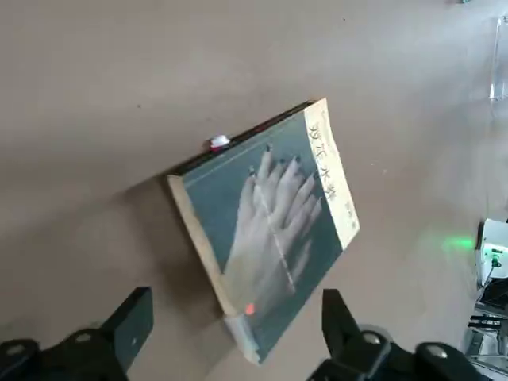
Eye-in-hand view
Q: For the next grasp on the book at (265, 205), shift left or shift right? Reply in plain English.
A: Right, I think.
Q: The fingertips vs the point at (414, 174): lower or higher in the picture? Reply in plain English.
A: In the picture, the fingertips appear lower than the point at (414, 174).
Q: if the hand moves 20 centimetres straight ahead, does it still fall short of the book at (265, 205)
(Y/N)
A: N
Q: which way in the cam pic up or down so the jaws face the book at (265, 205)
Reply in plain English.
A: Up, in the image.
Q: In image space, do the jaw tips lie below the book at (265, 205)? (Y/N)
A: Y.
